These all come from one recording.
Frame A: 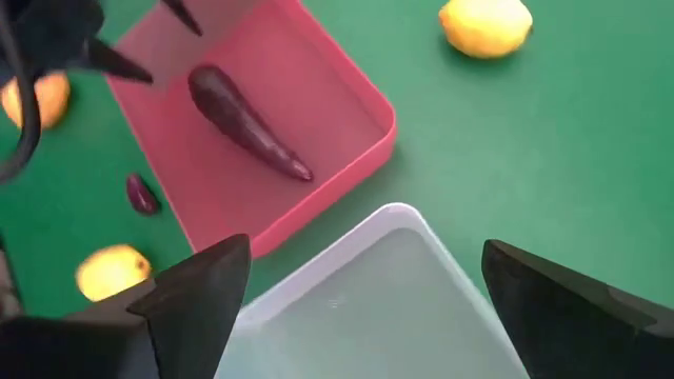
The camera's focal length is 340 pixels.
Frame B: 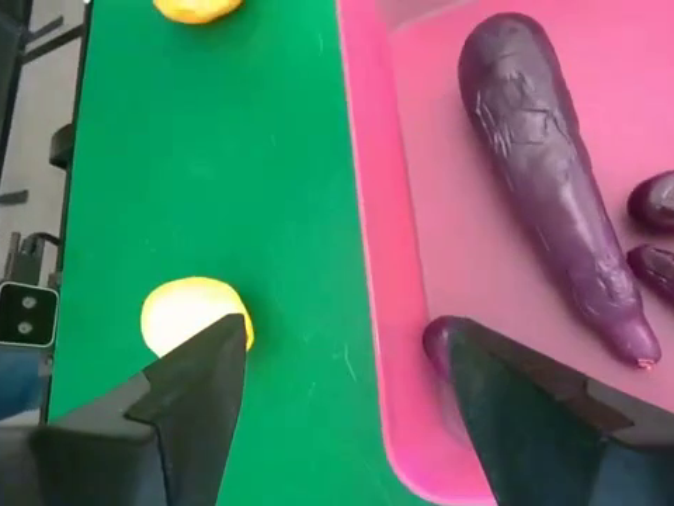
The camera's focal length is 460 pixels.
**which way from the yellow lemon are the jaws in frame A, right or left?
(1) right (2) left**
(1) right

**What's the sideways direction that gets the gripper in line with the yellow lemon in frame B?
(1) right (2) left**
(2) left

